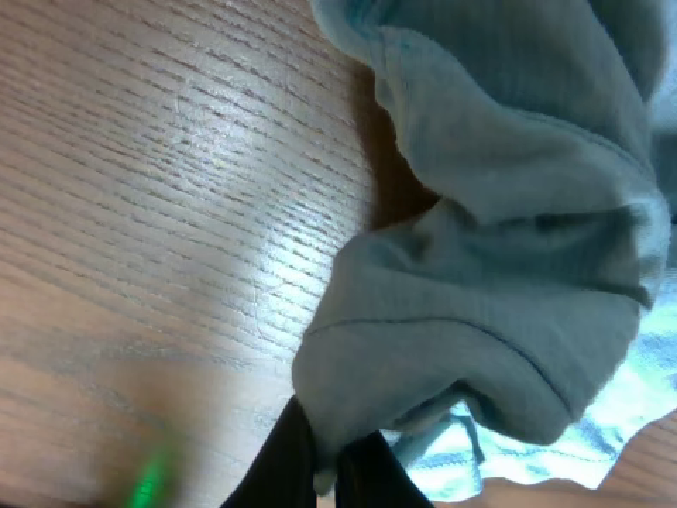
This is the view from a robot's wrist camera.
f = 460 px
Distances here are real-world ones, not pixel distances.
> Quick check: how far is the spot at pixel [195, 484] from the spot at pixel [57, 419]?
roughly 77 mm
> Quick check: how far is the spot at pixel [542, 244] from the spot at pixel [261, 215]?
roughly 80 mm
> Quick check: how far is the spot at pixel [346, 438] from the spot at pixel [456, 83]?
roughly 80 mm
> I want to know how far the spot at pixel [346, 438] is from the camera.
Depth: 74 mm.
> What's the z-distance of the spot at pixel [64, 367] from the camera?
Depth: 188 mm.
